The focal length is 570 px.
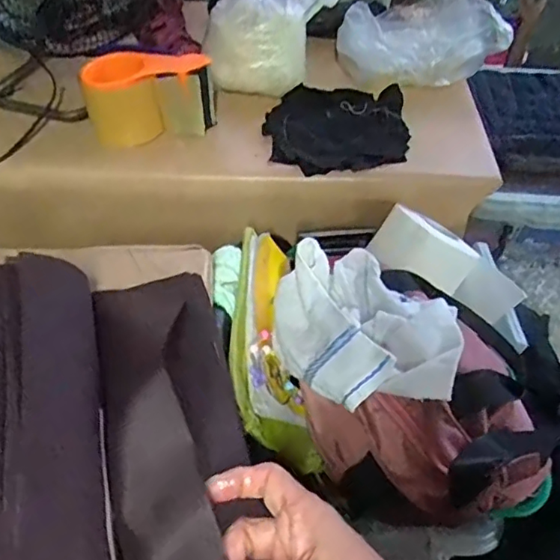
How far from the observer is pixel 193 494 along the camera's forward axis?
32.9cm

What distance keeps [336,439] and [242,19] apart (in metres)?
0.54

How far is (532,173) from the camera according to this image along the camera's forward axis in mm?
841

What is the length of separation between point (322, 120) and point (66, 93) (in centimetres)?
35.8

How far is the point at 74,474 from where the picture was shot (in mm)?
335

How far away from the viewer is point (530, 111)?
85.0cm

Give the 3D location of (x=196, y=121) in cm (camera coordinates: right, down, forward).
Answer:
(-10.3, -19.5, 70.1)

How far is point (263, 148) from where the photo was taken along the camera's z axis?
0.70 meters

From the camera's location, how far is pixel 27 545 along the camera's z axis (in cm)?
28.8

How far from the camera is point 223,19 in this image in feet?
2.47

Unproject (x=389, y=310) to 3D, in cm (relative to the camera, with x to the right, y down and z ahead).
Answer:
(9.7, 2.7, 50.3)

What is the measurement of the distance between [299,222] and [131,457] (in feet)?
1.42

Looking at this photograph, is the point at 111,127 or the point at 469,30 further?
the point at 469,30

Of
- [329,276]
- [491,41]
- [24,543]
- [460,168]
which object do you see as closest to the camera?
[24,543]

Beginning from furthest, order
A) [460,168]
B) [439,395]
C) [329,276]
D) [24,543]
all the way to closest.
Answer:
[460,168], [329,276], [439,395], [24,543]

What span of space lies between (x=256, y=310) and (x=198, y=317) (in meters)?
0.10

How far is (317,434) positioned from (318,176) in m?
0.30

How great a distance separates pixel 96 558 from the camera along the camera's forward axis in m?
0.30

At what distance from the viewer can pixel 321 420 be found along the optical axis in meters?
0.53

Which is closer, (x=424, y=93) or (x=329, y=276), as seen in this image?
(x=329, y=276)

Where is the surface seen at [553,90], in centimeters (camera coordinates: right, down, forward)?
(42.6, -29.5, 88.6)

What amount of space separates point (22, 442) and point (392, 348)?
0.29 m

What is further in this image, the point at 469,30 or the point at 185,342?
the point at 469,30
